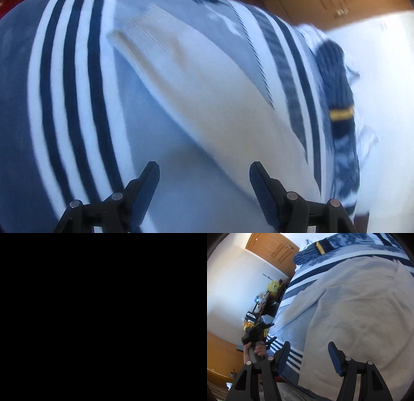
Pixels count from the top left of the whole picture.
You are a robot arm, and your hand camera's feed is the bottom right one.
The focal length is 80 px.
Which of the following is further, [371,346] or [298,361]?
[298,361]

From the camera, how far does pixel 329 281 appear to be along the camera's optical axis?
358mm

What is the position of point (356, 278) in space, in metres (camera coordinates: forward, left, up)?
(0.254, -0.202, 0.184)

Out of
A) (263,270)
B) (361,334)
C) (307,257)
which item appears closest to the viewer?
(361,334)

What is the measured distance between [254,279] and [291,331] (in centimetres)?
206.2

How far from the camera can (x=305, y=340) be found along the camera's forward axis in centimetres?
31.1

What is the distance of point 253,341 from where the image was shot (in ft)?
0.877

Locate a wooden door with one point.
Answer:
[274,249]

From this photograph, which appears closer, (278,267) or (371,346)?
(371,346)

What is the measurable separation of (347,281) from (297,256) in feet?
2.572

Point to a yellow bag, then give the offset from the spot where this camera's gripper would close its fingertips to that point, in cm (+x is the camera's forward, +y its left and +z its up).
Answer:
[273,286], offset (120.2, 70.8, 73.6)

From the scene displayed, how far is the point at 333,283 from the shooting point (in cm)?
33.6

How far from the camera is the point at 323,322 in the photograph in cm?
28.8

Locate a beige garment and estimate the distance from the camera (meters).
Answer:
(355, 313), 0.215 meters

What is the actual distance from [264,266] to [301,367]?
102.59 inches

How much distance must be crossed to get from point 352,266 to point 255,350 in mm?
594

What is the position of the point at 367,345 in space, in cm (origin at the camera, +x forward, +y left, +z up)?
(16.0, -15.3, -6.2)

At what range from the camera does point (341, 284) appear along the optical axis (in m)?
0.302

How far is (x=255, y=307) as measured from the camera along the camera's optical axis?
1163mm

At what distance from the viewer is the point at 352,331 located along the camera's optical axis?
20.5cm
